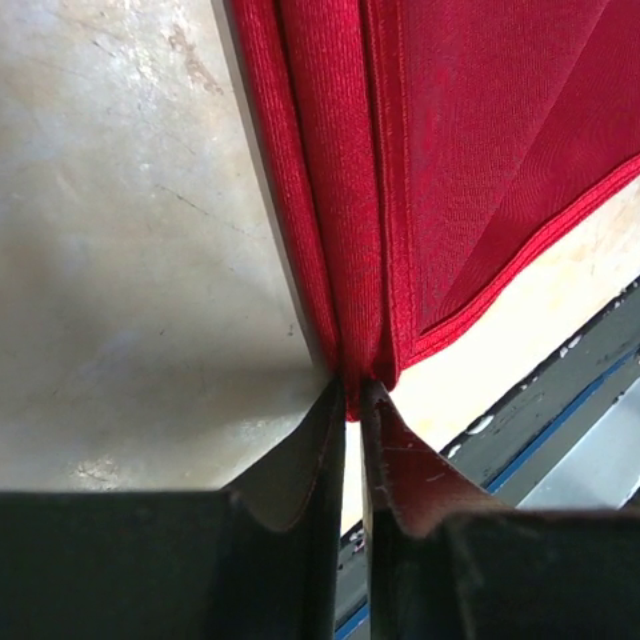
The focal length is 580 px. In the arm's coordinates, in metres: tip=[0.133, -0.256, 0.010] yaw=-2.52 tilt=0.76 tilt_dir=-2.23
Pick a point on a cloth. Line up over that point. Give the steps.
Cloth: at (460, 116)
Where the gripper would land: (342, 388)
Error right in the picture ≈ 0.032 m
Error up in the picture ≈ 0.065 m
Picture right, in the arm's axes = (cos(yaw), sin(yaw)) = (cos(-2.52), sin(-2.52)) = (-0.813, -0.582)
Picture up, in the arm's axes = (-sin(yaw), cos(yaw)) = (0.582, -0.813)
Move = error right × picture right + error up × picture up = 0.032 × (-0.813, -0.582) + 0.065 × (0.582, -0.813) = (0.012, -0.071) m
Target = tip + move = (0.133, -0.256) + (0.012, -0.071) = (0.145, -0.327) m
Length of the move = √(0.012² + (-0.071)²) = 0.072 m
Lined up already (within 0.02 m)? 0.072 ≥ 0.02, so no
